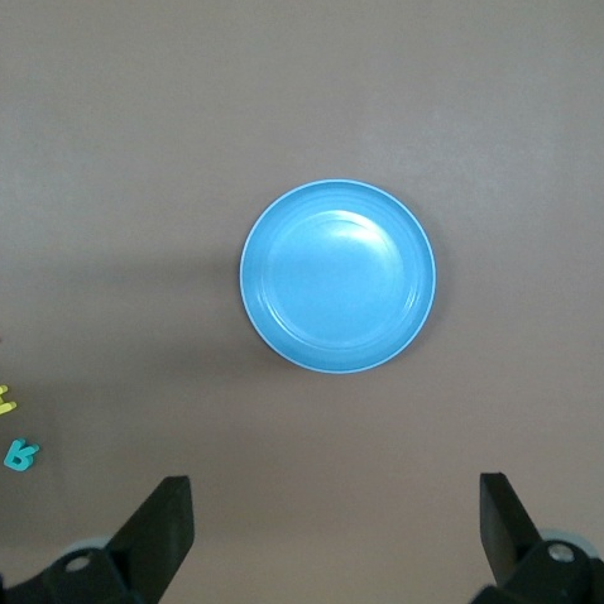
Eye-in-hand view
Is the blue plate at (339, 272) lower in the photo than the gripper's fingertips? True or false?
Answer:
false
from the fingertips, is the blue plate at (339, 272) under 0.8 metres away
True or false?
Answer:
true
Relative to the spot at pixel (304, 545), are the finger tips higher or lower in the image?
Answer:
higher
